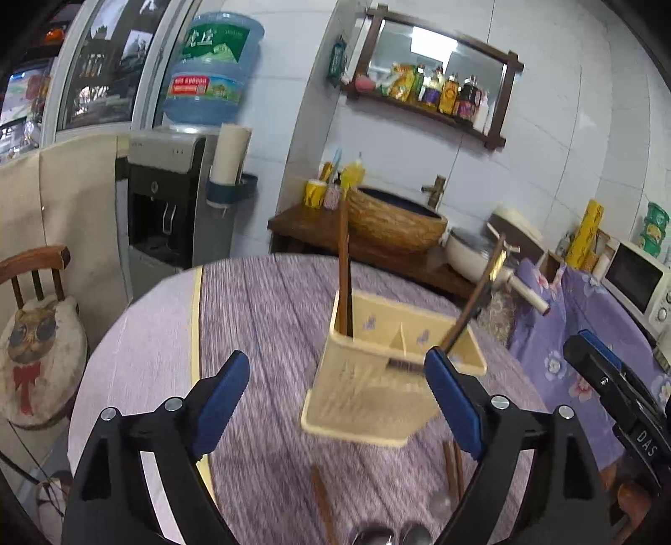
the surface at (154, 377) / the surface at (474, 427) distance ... 326 mm
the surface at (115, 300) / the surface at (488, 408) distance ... 1108 mm
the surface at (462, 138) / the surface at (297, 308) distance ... 1062 mm
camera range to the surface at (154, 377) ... 239 mm
